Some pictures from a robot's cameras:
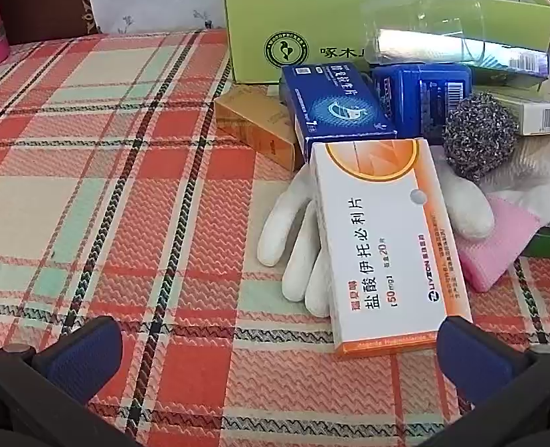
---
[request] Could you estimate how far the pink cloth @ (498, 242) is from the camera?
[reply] 252 millimeters
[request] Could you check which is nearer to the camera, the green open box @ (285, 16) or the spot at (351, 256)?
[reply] the spot at (351, 256)
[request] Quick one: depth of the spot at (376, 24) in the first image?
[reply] 361 millimeters
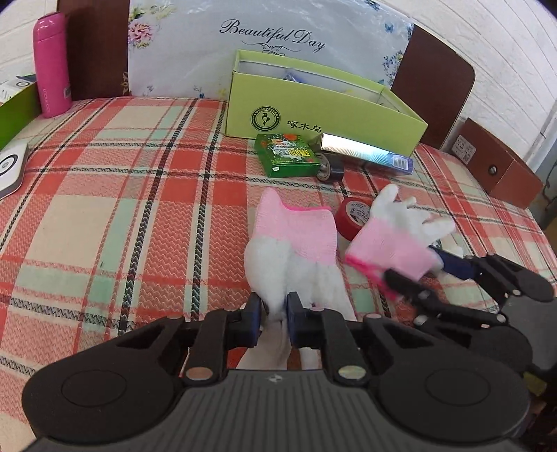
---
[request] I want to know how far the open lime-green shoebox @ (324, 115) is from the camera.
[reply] 291 millimeters
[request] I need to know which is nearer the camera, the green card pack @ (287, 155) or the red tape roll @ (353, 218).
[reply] the red tape roll
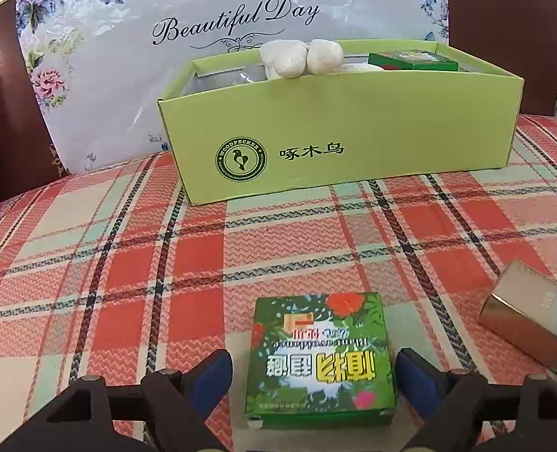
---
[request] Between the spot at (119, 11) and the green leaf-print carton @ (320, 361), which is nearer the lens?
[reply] the green leaf-print carton @ (320, 361)
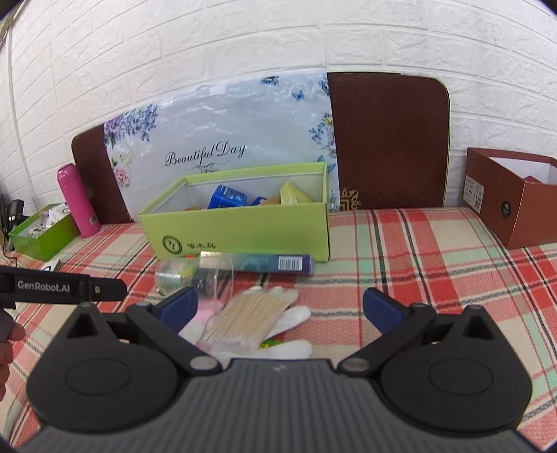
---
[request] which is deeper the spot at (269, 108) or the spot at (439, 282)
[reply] the spot at (269, 108)
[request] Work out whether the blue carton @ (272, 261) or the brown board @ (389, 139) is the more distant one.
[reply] the brown board
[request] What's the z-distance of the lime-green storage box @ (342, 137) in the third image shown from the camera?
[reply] 245 millimeters
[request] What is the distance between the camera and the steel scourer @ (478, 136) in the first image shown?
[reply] 262 millimeters
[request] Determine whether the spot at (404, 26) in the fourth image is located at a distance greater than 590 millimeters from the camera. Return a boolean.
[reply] false
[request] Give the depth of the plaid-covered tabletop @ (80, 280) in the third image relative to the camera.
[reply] 221 millimeters
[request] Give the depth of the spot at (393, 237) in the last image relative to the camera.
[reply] 357 millimeters
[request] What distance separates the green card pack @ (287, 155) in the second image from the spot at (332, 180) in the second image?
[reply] 57 millimeters
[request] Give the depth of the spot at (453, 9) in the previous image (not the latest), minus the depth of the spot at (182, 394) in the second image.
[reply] 271 millimeters
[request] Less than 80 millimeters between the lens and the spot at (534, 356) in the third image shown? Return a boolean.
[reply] false
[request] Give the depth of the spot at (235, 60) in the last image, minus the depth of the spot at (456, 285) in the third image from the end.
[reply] 141 millimeters
